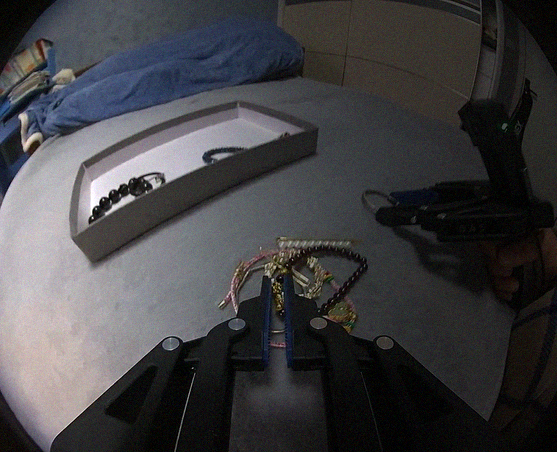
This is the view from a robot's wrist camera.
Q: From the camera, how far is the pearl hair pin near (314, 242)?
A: ~160 mm
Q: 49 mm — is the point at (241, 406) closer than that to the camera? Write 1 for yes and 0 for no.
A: 0
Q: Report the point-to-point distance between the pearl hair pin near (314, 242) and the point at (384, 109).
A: ~593 mm
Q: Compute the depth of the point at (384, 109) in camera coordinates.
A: ~517 mm
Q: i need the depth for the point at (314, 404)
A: ~84 mm
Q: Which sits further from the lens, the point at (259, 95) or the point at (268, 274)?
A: The point at (259, 95)
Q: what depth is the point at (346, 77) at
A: ~1208 mm
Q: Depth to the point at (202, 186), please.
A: ~181 mm
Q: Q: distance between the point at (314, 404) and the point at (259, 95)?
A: ~696 mm
